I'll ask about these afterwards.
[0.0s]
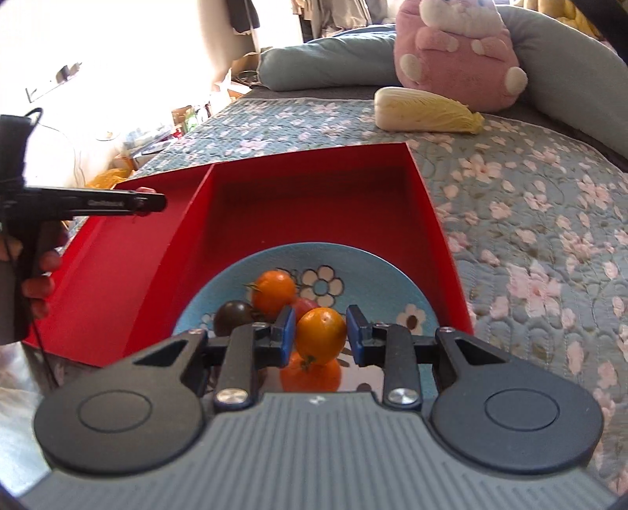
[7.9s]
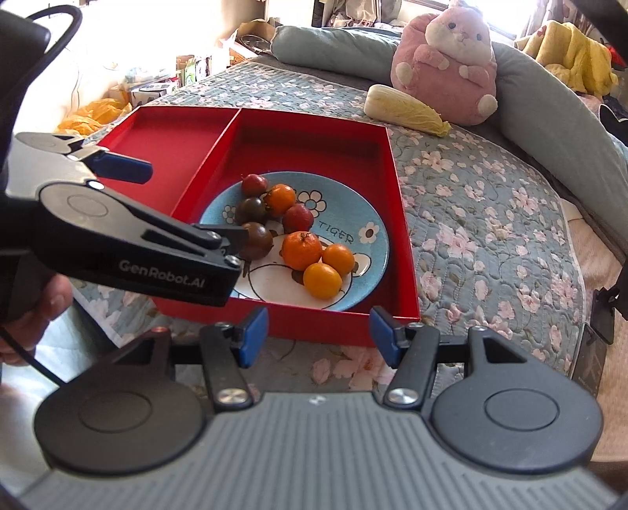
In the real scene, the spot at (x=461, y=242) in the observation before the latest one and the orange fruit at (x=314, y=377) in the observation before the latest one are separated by 20.6 cm, point to point.
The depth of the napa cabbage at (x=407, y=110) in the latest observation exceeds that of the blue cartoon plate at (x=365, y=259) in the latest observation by 25.6 cm.
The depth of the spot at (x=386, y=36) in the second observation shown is 81.4 cm.
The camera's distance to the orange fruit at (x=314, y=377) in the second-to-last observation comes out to 16.9 cm.
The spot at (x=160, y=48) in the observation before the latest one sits 128.3 cm from the camera.
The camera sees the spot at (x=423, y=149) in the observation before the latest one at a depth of 42.3 cm.
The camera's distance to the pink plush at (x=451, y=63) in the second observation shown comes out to 59.3 cm.
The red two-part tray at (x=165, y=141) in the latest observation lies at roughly 44.3 cm from the camera.
